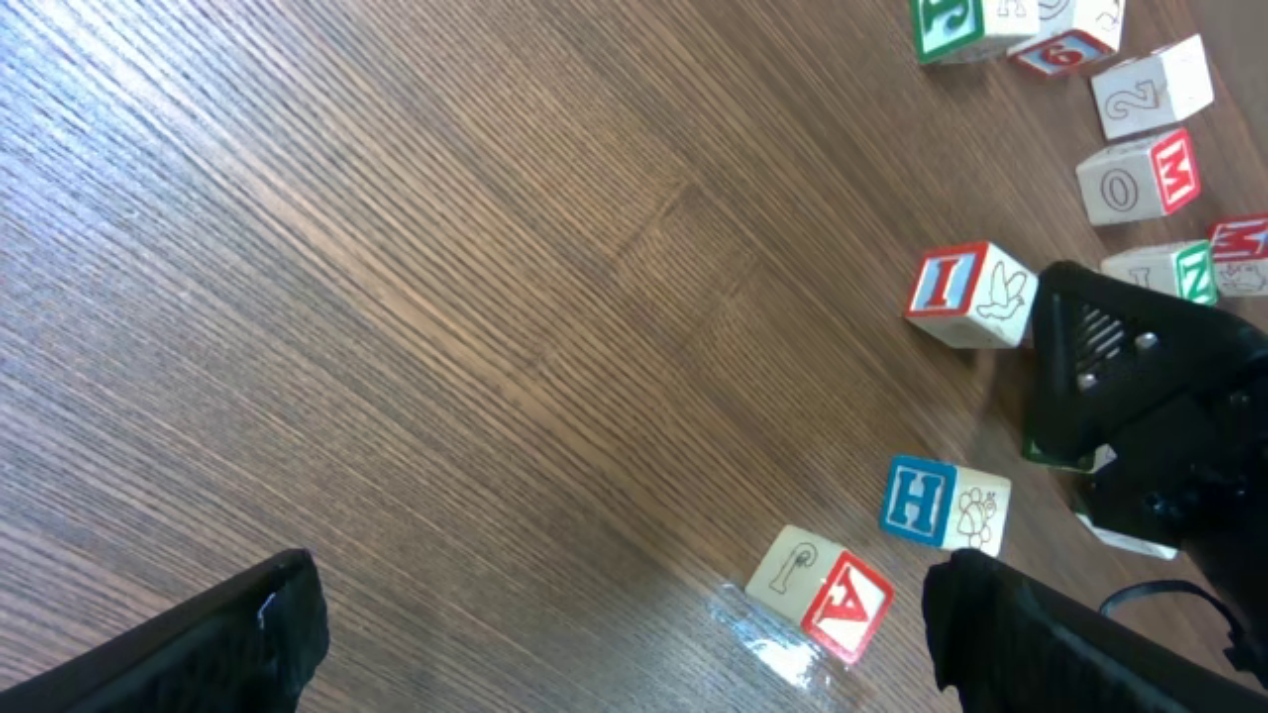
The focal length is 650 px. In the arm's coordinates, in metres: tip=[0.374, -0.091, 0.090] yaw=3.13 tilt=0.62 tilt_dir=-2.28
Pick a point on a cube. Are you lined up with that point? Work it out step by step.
Cube: pixel (975, 288)
Going straight down, the gripper lands at: (485, 473)
Error right in the picture ≈ 0.164 m
Error up in the picture ≈ 0.061 m
Picture right, in the arm's axes = (cos(yaw), sin(yaw)) = (cos(3.13), sin(3.13)) = (-1.000, 0.012)
Picture up, in the arm's axes = (-sin(yaw), cos(yaw)) = (-0.012, -1.000)
Move = error right × picture right + error up × picture up = 0.164 × (-1.000, 0.012) + 0.061 × (-0.012, -1.000) = (-0.165, -0.059) m
New position = tip + move = (0.374, -0.091) + (-0.165, -0.059) = (0.209, -0.150) m
Distance to move = √((-0.165)² + (-0.059)²) = 0.175 m
Lined up (within 0.02 m)? 0.175 ≥ 0.02, so no
